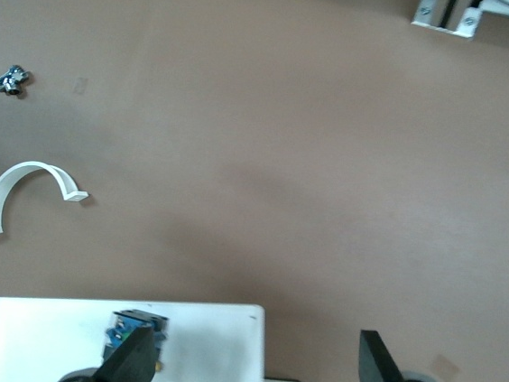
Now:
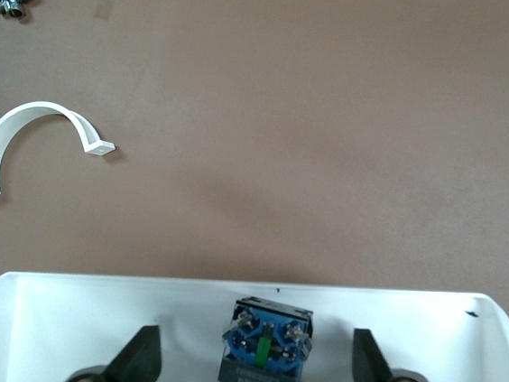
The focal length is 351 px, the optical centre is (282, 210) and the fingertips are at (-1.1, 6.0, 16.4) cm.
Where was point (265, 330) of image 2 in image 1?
[128, 328]
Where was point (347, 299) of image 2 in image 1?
[189, 311]
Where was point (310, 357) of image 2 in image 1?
[166, 345]
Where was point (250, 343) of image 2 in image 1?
[121, 335]
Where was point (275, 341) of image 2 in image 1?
[134, 335]
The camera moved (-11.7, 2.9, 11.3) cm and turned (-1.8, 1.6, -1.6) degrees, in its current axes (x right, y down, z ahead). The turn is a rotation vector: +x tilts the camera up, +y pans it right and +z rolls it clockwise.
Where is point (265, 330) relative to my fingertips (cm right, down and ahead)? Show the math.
Match in image 1: (128, 328)
Lens distortion: small
Without the rotation = (128, 328) rotated by (1.8, -1.6, 1.6) degrees = (115, 313)
Parallax in x = 115 − 265 = -150 px
Pixels from centre = 115 − 282 = -167 px
Depth = (focal length × move right − pixels from centre × move ahead) / parallax = (351 × (-11.7) − (-167) × 11.3) / (-150) = (-4106.7 − (-1887.1)) / (-150) = -2219.6 / (-150) = 14.8 cm
Right of the camera = (x − centre x) × depth / focal length = (265 − 282) × 14.8 / 351 = -0.7 cm
Down from the camera = (y − centre y) × depth / focal length = (330 − 210) × 14.8 / 351 = 5.1 cm
From the fingertips = (right, down, depth) − fingertips = (-0.7, 5.1, 14.8) − (-1.1, 6.0, 16.4) = (0.4, -0.9, -1.6) cm
Between the fingers? maybe
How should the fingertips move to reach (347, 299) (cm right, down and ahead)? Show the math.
Match in image 1: (189, 311)
Lens distortion: small
Without the rotation = (189, 311) rotated by (1.8, -1.6, 1.6) degrees = (177, 297)
Parallax in x = 177 − 347 = -170 px
Pixels from centre = 177 − 282 = -105 px
Depth = (focal length × move right − pixels from centre × move ahead) / parallax = (351 × (-11.7) − (-105) × 11.3) / (-170) = (-4106.7 − (-1186.5)) / (-170) = -2920.2 / (-170) = 17.2 cm
Right of the camera = (x − centre x) × depth / focal length = (347 − 282) × 17.2 / 351 = 3.2 cm
Down from the camera = (y − centre y) × depth / focal length = (299 − 210) × 17.2 / 351 = 4.4 cm
From the fingertips = (right, down, depth) − fingertips = (3.2, 4.4, 17.2) − (-1.1, 6.0, 16.4) = (4.3, -1.6, 0.8) cm
Between the fingers? maybe
